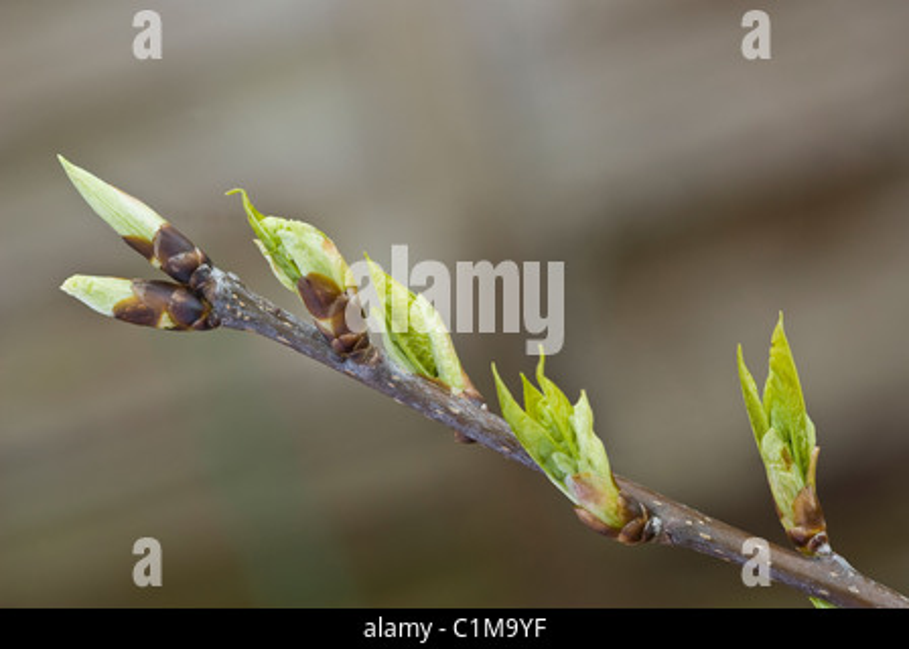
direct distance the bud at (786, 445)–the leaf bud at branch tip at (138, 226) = 5.7 cm.
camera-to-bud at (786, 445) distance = 10.9 cm.
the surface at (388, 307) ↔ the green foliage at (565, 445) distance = 1.9 cm.
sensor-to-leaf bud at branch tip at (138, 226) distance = 10.3 cm.
